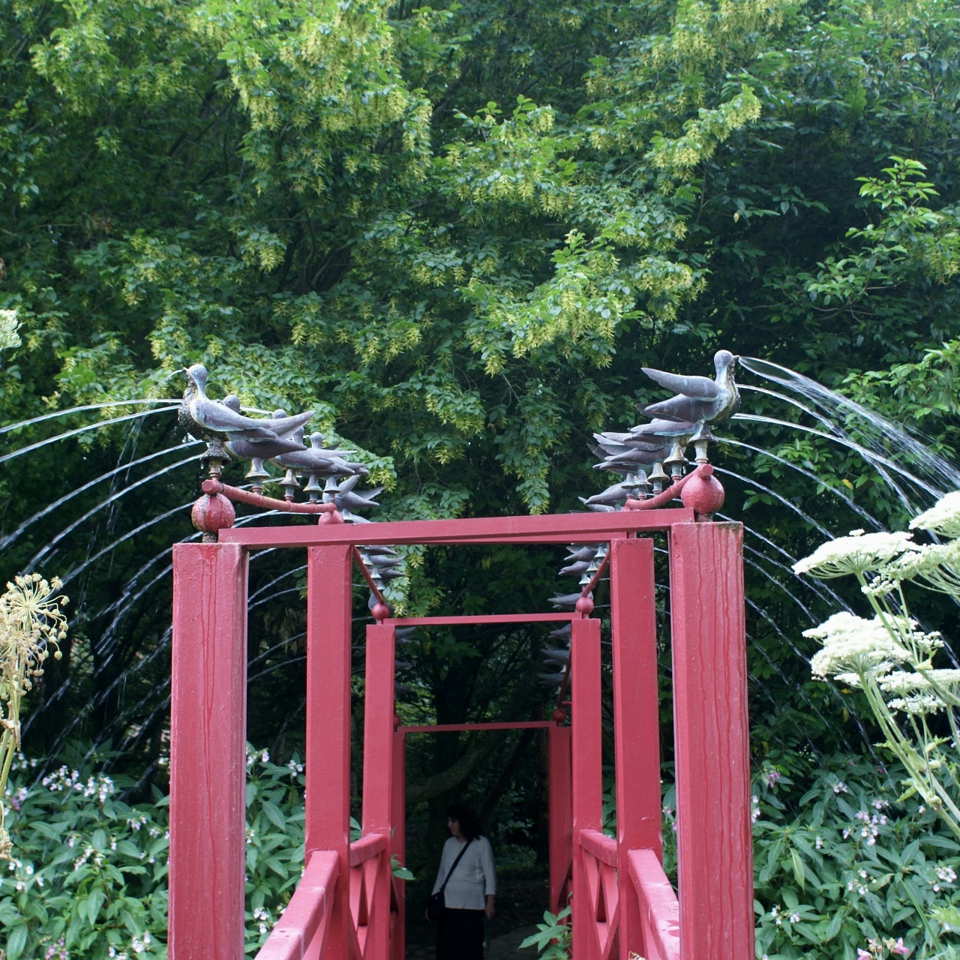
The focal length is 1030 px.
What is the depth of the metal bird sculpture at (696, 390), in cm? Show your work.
Endpoints: (639, 407), (738, 407)
True span ≈ 22.2 cm
Apparent span = 738 − 639 = 99 px
Distance = focal length × true span ÷ apparent span = 1030 × 22.2 ÷ 99 = 231.0 cm
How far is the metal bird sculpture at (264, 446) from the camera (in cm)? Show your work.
Endpoints: (228, 451), (313, 413)
True span ≈ 23.5 cm
Apparent span = √((313 − 228)² + (451 − 413)²) = 93 px
Distance = focal length × true span ÷ apparent span = 1030 × 23.5 ÷ 93 = 260.3 cm
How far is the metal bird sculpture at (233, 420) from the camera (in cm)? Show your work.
Endpoints: (185, 369), (307, 421)
True span ≈ 30.8 cm
Apparent span = √((307 − 185)² + (421 − 369)²) = 133 px
Distance = focal length × true span ÷ apparent span = 1030 × 30.8 ÷ 133 = 238.5 cm
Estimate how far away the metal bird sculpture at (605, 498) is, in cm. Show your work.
Endpoints: (583, 503), (636, 485)
True span ≈ 21.6 cm
Apparent span = √((636 − 583)² + (503 − 485)²) = 56 px
Distance = focal length × true span ÷ apparent span = 1030 × 21.6 ÷ 56 = 397.3 cm
